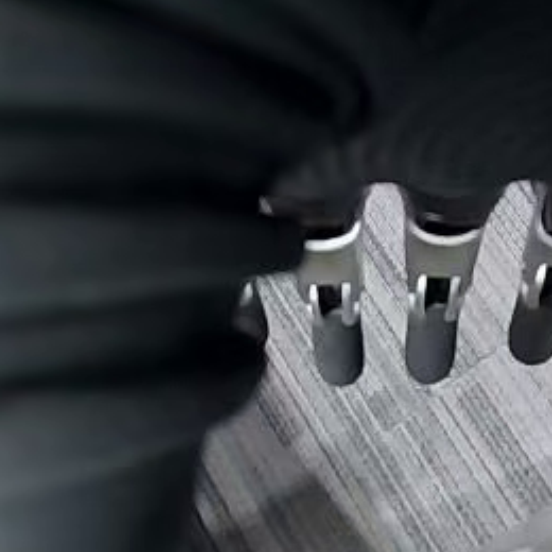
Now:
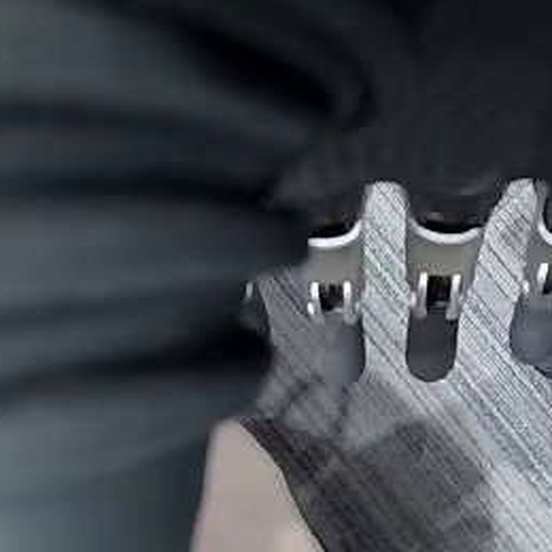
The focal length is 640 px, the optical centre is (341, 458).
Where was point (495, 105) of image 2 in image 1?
on the gripper
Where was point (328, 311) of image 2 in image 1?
on the gripper
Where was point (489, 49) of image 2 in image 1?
on the gripper
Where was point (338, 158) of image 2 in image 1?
on the gripper
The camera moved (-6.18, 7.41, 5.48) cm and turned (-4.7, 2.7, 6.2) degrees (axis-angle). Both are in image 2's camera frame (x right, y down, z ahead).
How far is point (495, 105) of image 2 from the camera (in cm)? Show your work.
Match in image 1: it moves with the camera, so can't triangulate
Depth ~ 7.0 cm
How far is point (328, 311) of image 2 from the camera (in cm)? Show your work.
Match in image 1: it moves with the camera, so can't triangulate
Depth ~ 16.1 cm
